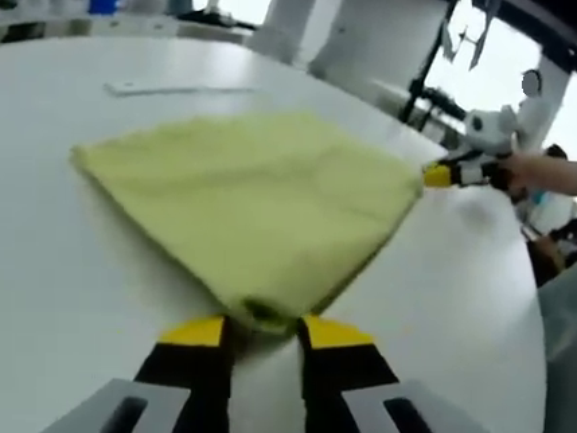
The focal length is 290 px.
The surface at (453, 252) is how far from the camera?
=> 26.7 cm.
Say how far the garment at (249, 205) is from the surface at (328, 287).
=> 7.9 cm.
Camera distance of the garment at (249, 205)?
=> 19.9 cm.
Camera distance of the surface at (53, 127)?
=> 19.4 cm.
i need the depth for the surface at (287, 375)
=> 11.8 cm.
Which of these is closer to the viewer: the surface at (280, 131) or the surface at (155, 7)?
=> The surface at (280, 131).
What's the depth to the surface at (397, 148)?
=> 50.2 cm.
